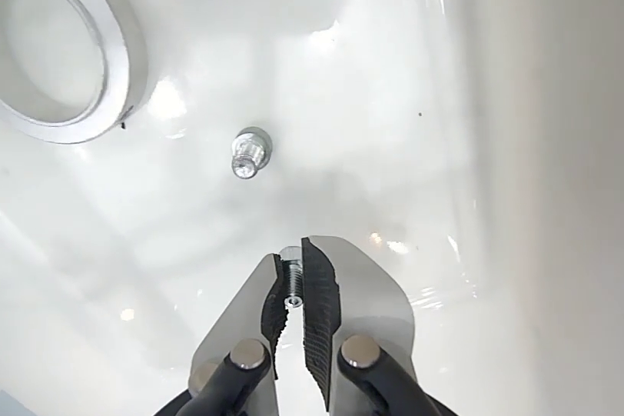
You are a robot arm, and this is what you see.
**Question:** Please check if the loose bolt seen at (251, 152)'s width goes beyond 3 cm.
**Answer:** No

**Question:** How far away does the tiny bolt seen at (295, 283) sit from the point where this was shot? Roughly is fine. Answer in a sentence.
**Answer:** The tiny bolt seen at (295, 283) appears at a camera distance of 12 cm.

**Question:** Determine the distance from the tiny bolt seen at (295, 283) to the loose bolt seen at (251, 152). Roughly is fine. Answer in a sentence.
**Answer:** The Euclidean distance from the tiny bolt seen at (295, 283) to the loose bolt seen at (251, 152) measures 4 cm.

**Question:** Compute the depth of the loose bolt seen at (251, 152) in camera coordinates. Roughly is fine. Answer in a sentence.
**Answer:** The loose bolt seen at (251, 152) appears at a camera distance of 12 cm.

